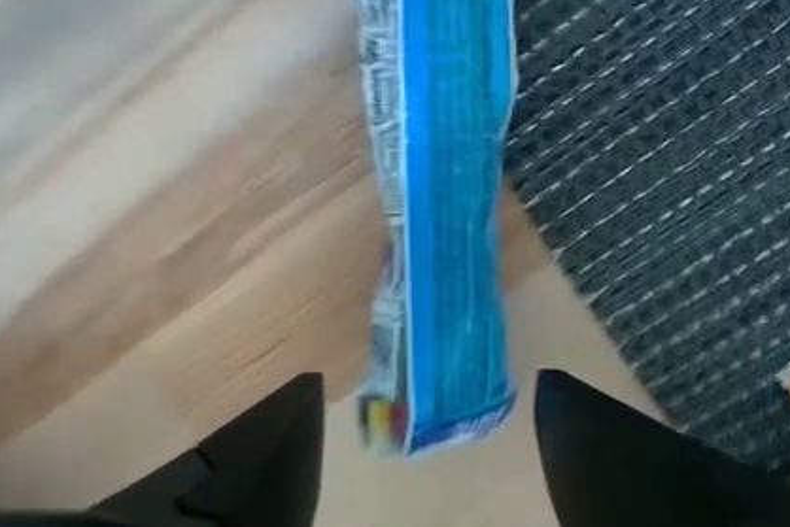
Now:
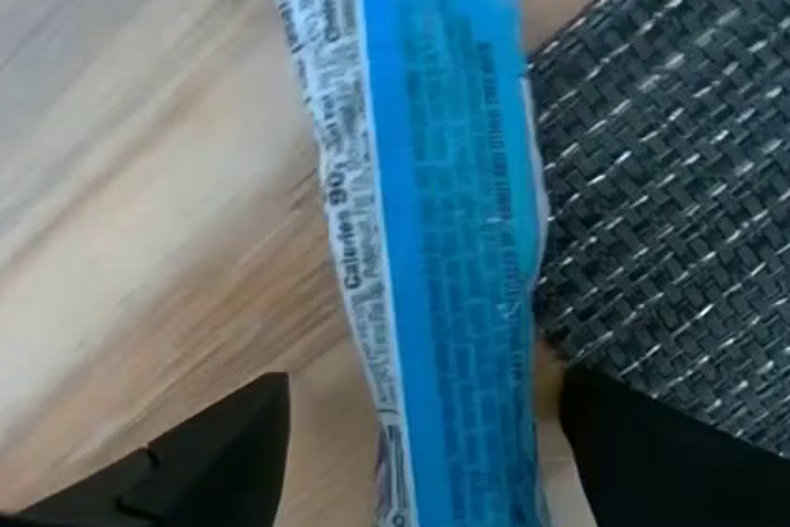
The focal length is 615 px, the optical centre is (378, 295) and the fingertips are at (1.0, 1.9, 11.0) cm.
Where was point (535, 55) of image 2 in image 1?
out of view
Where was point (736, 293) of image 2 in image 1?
[649, 159]
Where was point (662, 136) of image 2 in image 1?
[608, 38]
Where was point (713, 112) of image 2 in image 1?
[646, 22]
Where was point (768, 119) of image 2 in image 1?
[684, 31]
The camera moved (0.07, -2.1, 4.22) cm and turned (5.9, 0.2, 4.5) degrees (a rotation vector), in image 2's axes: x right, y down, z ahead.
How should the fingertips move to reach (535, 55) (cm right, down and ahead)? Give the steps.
In image 1: out of view, so can't triangulate
Depth by eye ≈ 9.6 cm
Right of the camera = (x - centre x) × depth / focal length = (535 - 378) × 9.6 / 615 = 2.5 cm
Down from the camera = (y - centre y) × depth / focal length = (55 - 295) × 9.6 / 615 = -3.7 cm
From the fingertips = (right, down, depth) - fingertips = (2.5, -3.7, 9.6) - (1.0, 1.9, 11.0) = (1.5, -5.6, -1.4) cm
Between the fingers? no
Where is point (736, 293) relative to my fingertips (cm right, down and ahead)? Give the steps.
In image 1: (649, 159)
Lens distortion: small
With the camera's turn undone = (649, 159) rotated by (-5.9, -0.2, -4.5) degrees = (633, 204)
Parallax in x = 633 - 736 = -103 px
Pixels from centre = 633 - 378 = 255 px
Depth = (focal length × move right - pixels from centre × move ahead) / parallax = (615 × 0.07 - 255 × 4.22) / (-103) = (43.05 - 1076.1) / (-103) = -1033.05 / (-103) = 10.0 cm
Right of the camera = (x - centre x) × depth / focal length = (736 - 378) × 10.0 / 615 = 5.8 cm
Down from the camera = (y - centre y) × depth / focal length = (293 - 295) × 10.0 / 615 = 0.0 cm
From the fingertips = (right, down, depth) - fingertips = (5.8, 0.0, 10.0) - (1.0, 1.9, 11.0) = (4.8, -1.9, -1.0) cm
Between the fingers? no
